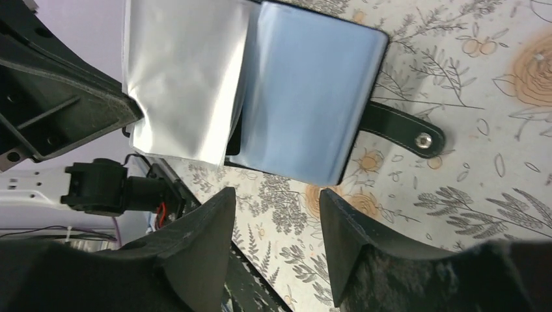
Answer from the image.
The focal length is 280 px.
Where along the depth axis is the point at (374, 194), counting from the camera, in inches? 8.4 in
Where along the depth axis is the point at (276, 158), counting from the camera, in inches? 6.0 in
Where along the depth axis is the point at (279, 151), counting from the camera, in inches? 6.0 in
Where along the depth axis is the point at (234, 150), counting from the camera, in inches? 6.1 in
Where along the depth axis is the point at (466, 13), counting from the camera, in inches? 7.2 in
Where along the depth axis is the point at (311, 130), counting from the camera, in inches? 5.8 in
